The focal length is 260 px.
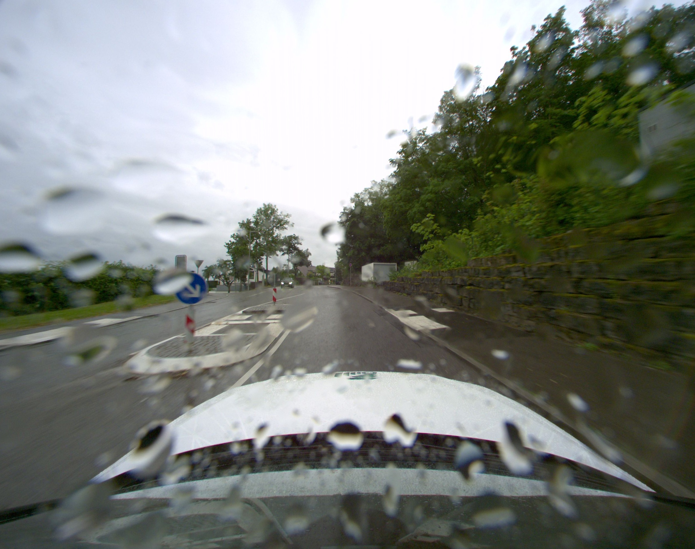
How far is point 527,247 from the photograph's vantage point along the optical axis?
7.41 m

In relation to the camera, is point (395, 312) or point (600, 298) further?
point (395, 312)

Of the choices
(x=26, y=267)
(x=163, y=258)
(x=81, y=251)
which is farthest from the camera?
(x=26, y=267)

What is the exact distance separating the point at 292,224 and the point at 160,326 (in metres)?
45.8

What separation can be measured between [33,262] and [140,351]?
14.8 metres

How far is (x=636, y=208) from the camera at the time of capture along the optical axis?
16.4 ft

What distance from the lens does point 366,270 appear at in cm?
3450

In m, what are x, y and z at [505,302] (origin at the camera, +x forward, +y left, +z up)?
(7.39, -4.35, -0.82)

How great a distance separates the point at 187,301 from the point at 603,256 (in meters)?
7.90

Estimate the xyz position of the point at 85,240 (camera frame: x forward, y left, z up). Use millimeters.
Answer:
(4253, 4358, 529)

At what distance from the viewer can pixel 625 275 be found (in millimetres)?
4595

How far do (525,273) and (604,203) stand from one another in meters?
2.19

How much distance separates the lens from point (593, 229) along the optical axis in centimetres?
545

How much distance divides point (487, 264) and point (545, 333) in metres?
3.50

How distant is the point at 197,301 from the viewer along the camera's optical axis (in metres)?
4.85

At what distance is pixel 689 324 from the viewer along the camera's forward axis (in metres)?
3.61

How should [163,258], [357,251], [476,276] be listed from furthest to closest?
1. [357,251]
2. [476,276]
3. [163,258]

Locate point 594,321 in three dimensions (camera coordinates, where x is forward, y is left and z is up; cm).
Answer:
(490, -456, -89)

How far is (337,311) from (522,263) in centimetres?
637

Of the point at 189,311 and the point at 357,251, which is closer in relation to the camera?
the point at 189,311

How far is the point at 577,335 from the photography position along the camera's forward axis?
5127 millimetres

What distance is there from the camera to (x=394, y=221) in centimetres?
2426
